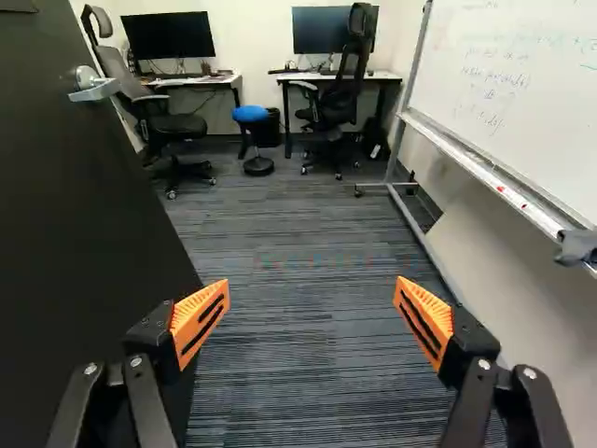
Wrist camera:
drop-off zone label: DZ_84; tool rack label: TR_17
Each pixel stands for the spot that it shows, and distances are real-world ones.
Work out how far the spot at pixel <401, 215> is from the spot at pixel <558, 212>. Tell me briefly.

Around 1.11 metres, point to point.

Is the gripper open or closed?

The gripper is open.

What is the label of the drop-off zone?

The drop-off zone label is DZ_84.

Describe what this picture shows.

An open gripper with orange fingertips faces a carpeted office with two desks, monitors, chairs, a blue stool and a whiteboard beside a dark door.

As seen in the photo, which lies farther from the camera: the spot at pixel <401, 215> or the door located at <65, 244>? Tell me briefly.

That would be the spot at pixel <401, 215>.

Which is further into the scene, the whiteboard located at <521, 84> or the spot at pixel <380, 290>? Tell me briefly.

The spot at pixel <380, 290> is further away.

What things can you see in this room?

Desks, monitors, office chairs, a stool, a whiteboard, a door

What is the Euclidean distance between the whiteboard located at <521, 84> and the door located at <65, 244>? Tell me briefly.

My estimate is 1.31 metres.

